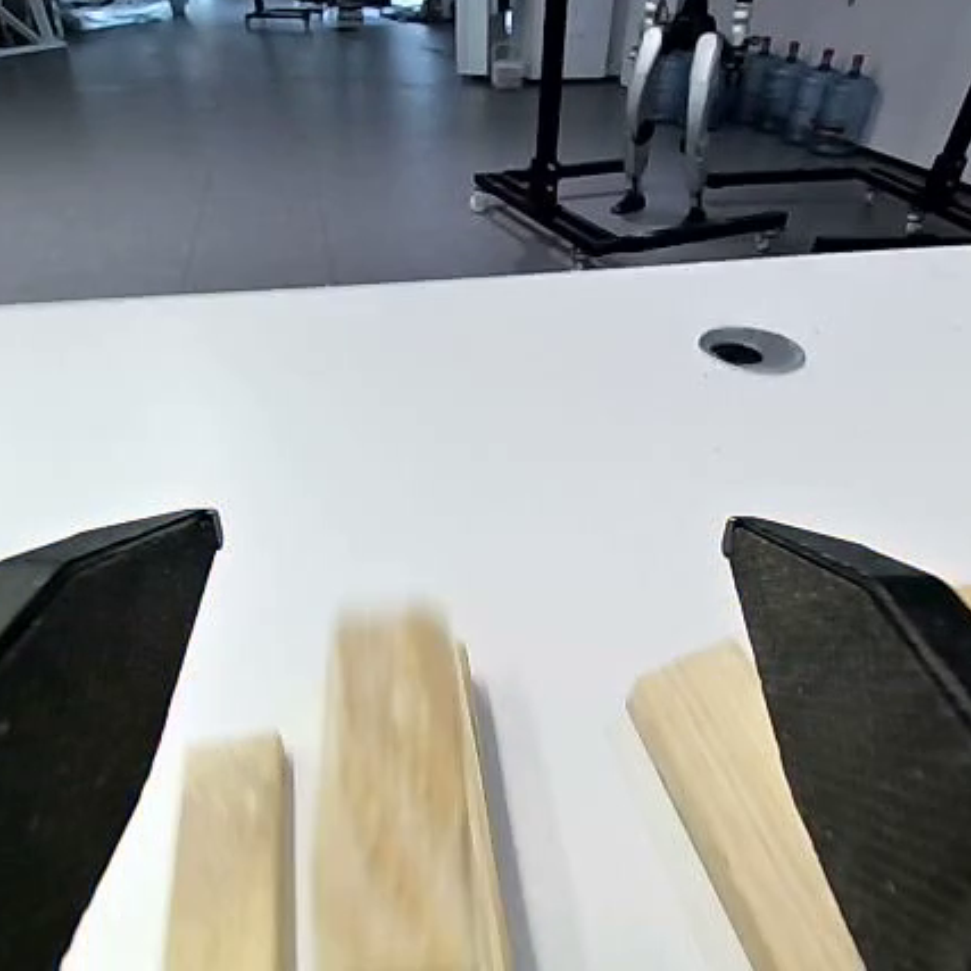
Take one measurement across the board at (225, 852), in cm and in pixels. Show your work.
True size ≈ 2.6 cm
Endpoints: (178, 852), (289, 852)
Size in pixels = 289 - 178 = 111 px
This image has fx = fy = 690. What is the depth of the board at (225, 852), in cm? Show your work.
Distance = focal length * true size / size in pixels = 690 * 2.6 / 111 = 16.2 cm
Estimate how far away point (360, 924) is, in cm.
15.5
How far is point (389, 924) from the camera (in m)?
0.15
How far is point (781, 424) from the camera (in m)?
0.35
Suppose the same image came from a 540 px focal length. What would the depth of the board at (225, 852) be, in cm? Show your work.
Distance = focal length * true size / size in pixels = 540 * 2.6 / 111 = 12.6 cm
